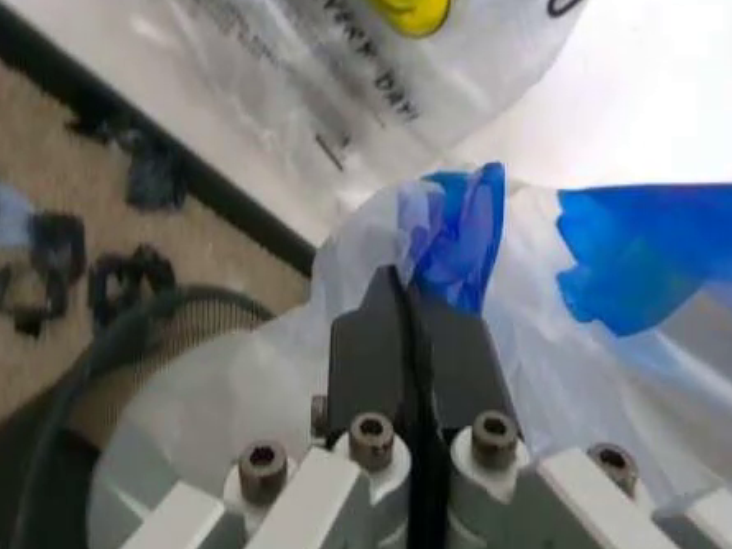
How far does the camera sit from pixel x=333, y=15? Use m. It's roughly 0.390 m from the lens.
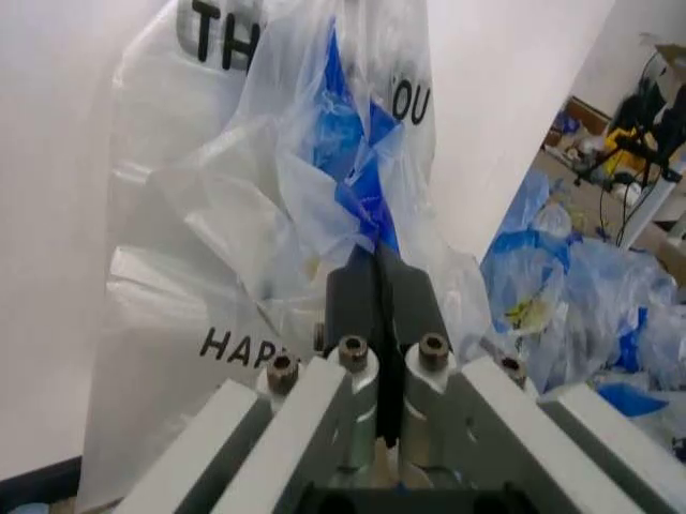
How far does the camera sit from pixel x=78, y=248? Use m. It's roughly 0.293 m from the lens.
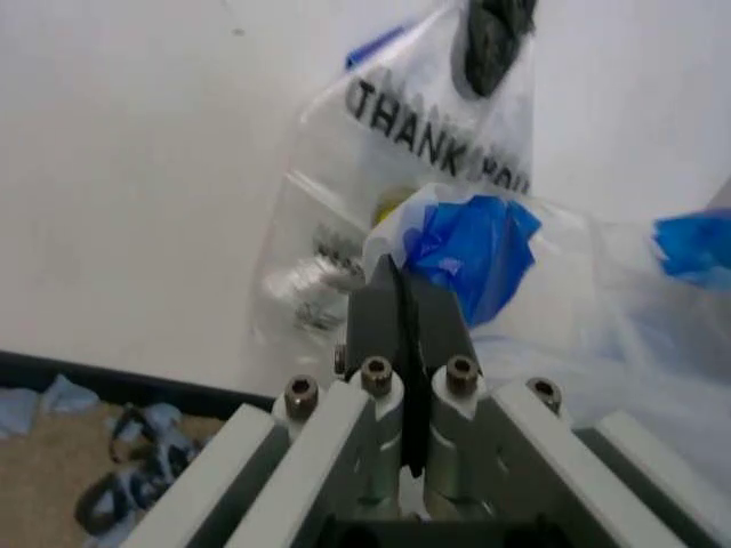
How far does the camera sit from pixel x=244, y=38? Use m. It's roughly 0.361 m from the lens.
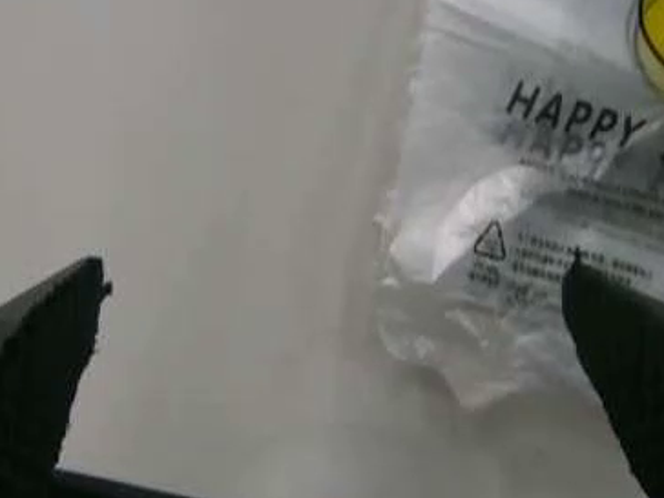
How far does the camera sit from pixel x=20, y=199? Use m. It's roughly 0.353 m from the lens.
